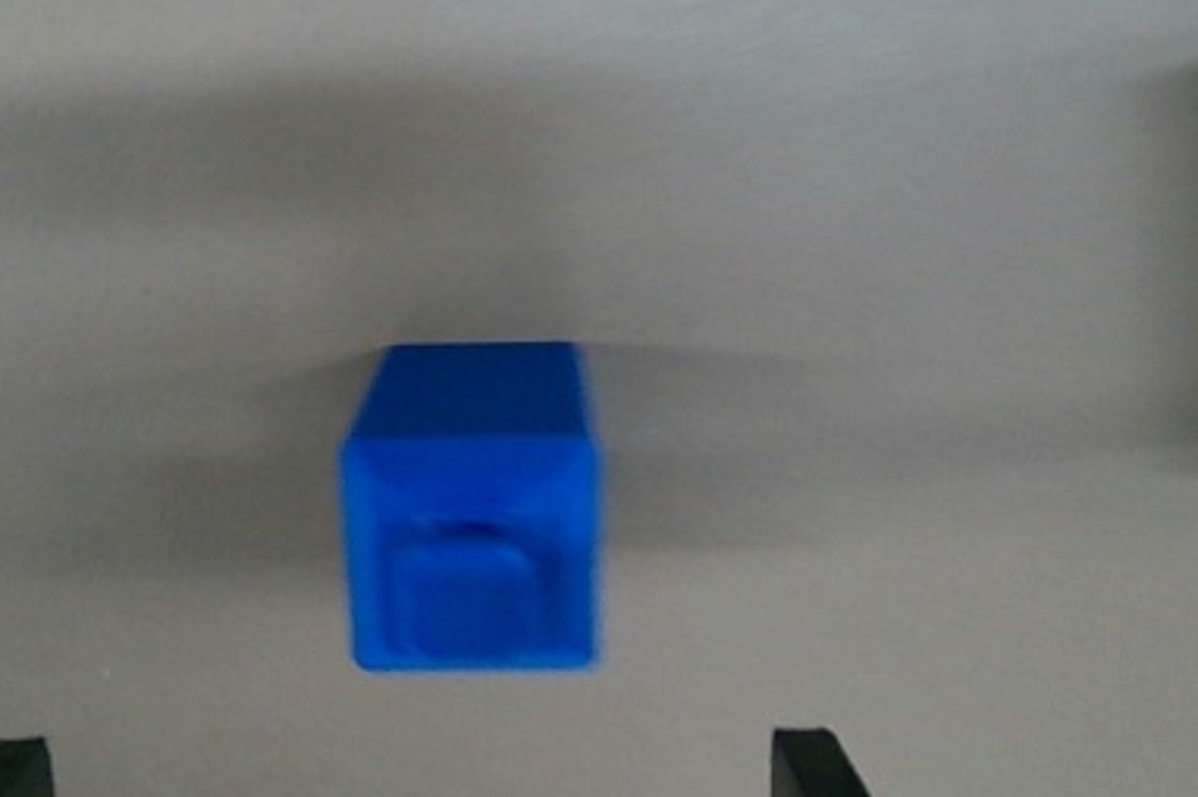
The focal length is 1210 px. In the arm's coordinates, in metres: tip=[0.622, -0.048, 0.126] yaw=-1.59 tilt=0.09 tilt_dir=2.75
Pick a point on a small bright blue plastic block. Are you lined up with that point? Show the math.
Small bright blue plastic block: pixel (468, 462)
Going straight down, the gripper lands at: (456, 545)
Offset right in the image: about 0.002 m
Offset up in the image: about 0.013 m
Image right, in the arm's axes = (cos(yaw), sin(yaw)) = (cos(-1.59), sin(-1.59)) = (-0.019, -1.000)
Image up, in the arm's axes = (-sin(yaw), cos(yaw)) = (1.000, -0.019)
Move = offset right * image right + offset up * image up = 0.002 * (-0.019, -1.000) + 0.013 * (1.000, -0.019) = (0.013, -0.002) m
Target = tip + move = (0.622, -0.048) + (0.013, -0.002) = (0.635, -0.050) m
Length of the move = sqrt(0.013^2 + (-0.002)^2) = 0.013 m
Lined up (within 0.02 m)? 0.013 < 0.02, so yes
